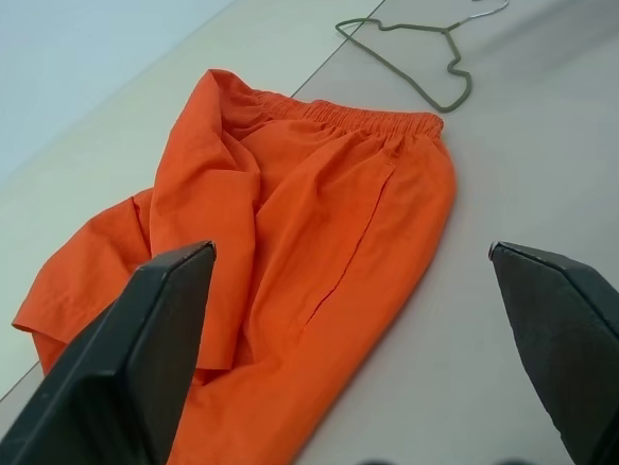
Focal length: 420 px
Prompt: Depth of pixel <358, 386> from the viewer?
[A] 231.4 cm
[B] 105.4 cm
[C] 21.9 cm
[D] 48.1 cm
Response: C

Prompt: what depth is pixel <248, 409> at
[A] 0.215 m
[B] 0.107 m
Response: A

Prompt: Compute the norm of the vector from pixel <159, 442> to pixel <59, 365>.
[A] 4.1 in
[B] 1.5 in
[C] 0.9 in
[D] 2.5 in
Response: C

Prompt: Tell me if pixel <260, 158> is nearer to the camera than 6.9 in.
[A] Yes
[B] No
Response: B

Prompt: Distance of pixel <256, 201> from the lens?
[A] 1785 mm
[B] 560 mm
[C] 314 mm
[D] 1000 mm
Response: C

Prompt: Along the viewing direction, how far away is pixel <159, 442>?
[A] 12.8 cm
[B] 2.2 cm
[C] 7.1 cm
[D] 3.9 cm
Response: C

